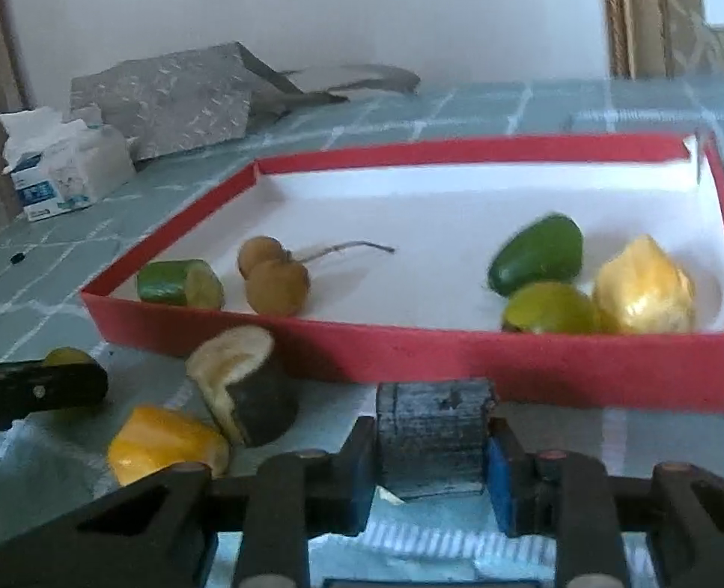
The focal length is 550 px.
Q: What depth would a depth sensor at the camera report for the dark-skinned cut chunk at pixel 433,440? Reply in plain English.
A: The depth is 12.8 centimetres.
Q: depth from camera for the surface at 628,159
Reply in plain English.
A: It's 29.7 centimetres away.
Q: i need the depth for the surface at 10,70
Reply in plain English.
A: Close to 106.5 centimetres.
